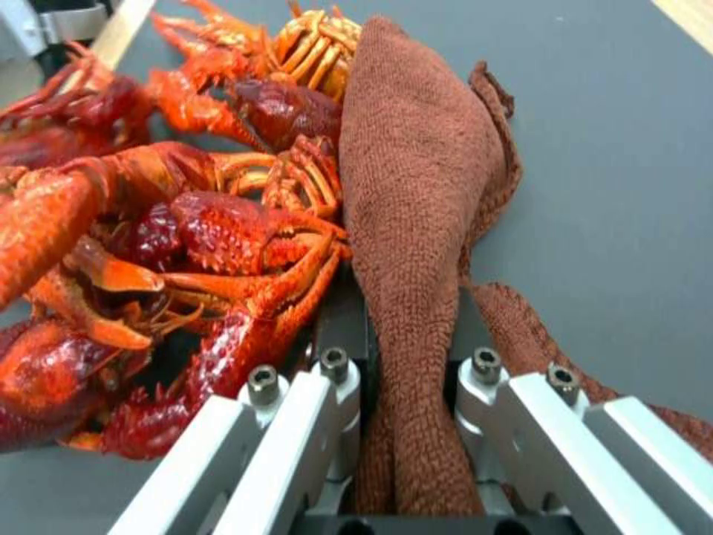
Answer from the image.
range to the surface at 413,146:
129 mm
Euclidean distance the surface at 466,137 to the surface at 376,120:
35 mm
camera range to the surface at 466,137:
137 mm
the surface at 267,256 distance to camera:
127 mm
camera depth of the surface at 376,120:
133 mm
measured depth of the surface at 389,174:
123 mm
